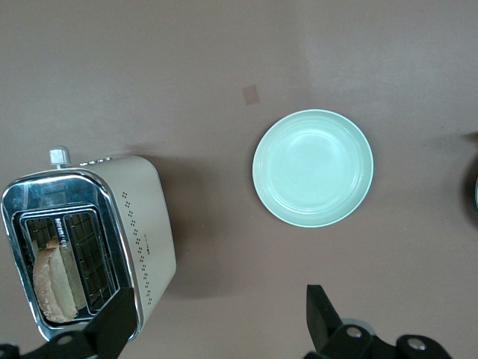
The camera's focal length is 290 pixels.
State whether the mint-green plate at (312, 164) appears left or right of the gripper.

right

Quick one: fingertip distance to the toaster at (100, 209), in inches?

9.8in from the fingertips.

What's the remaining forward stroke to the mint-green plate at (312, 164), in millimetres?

It's 340mm.

